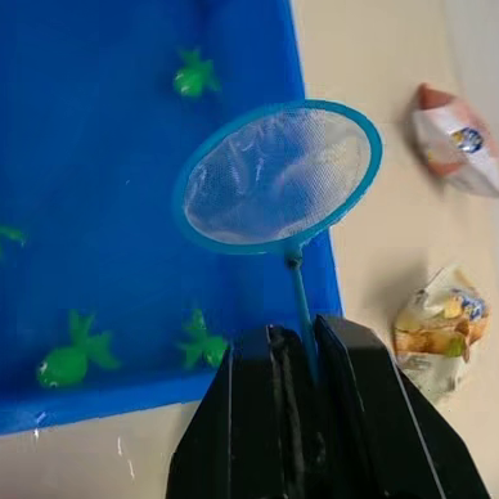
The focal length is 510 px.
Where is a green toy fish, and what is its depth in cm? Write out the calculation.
Location: (64, 367)
Endpoints: (45, 359), (111, 333)
Size in the image = sqrt((111 - 45)**2 + (359 - 333)**2) = 71 px
Real size ~ 3.3 cm
Distance = focal length * real size / size in the image = 510 * 3.3 / 71 = 23.7 cm
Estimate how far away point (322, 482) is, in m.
0.062
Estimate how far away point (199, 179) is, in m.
0.184
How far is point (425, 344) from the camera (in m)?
0.435
